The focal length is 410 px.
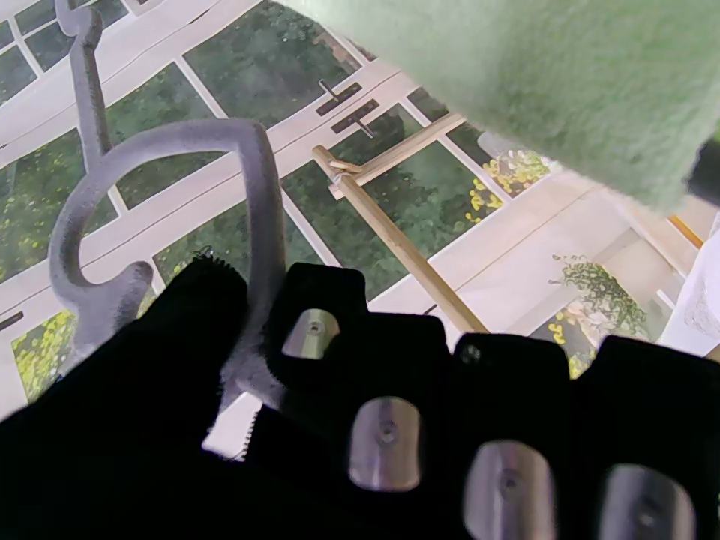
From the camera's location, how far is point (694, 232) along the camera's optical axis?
1.575 ft

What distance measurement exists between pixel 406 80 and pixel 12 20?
70.9 cm

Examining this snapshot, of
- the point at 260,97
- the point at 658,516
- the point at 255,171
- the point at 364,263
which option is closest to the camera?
the point at 658,516

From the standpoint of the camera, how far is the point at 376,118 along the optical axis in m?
0.56

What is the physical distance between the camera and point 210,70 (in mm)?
625

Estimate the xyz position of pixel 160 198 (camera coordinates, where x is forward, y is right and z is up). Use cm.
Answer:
(55.5, -26.9, 9.7)

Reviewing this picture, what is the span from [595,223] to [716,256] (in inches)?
5.42

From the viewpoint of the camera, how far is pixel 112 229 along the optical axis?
0.55 metres

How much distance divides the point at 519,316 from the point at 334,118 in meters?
0.35

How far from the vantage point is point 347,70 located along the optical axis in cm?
59.2

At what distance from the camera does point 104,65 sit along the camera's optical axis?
655 mm

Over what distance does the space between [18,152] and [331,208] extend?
1.649ft

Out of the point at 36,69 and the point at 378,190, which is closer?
the point at 378,190

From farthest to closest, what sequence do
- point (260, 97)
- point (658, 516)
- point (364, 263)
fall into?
point (260, 97) > point (364, 263) > point (658, 516)

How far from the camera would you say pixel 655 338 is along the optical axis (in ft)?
1.45

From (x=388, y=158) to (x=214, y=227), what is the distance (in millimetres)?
258

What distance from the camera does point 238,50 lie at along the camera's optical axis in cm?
62.9

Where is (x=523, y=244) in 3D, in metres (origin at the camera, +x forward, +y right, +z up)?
(0.480, 0.193, 0.029)

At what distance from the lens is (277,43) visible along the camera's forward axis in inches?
24.58

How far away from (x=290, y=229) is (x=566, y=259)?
1.082 feet

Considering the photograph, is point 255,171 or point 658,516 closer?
point 658,516

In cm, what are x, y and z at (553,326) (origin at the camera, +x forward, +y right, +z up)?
(44.7, 21.3, -6.2)
